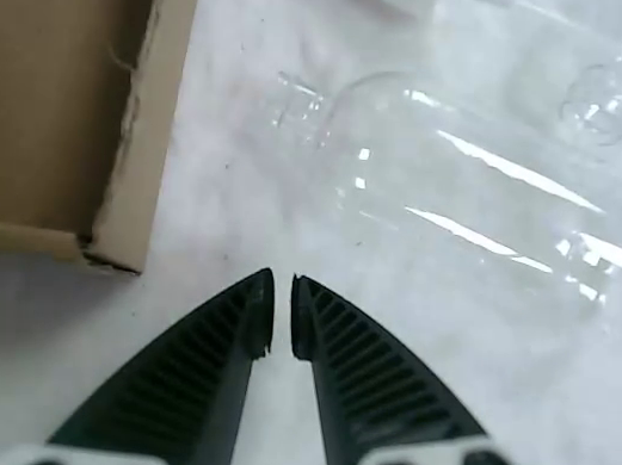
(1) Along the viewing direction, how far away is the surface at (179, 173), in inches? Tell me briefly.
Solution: Somewhere near 6.0 inches.
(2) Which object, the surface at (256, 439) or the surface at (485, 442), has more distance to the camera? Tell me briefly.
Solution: Looks like the surface at (256, 439).
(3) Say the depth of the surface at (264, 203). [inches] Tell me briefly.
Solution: The depth is 6.1 inches.
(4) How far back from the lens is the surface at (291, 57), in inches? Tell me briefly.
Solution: About 6.3 inches.
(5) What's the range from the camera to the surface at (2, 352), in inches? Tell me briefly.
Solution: It's about 5.5 inches away.
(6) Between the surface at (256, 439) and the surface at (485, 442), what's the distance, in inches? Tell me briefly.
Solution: Best guess: 3.2 inches.
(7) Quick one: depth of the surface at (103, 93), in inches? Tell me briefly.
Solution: 6.0 inches, roughly.
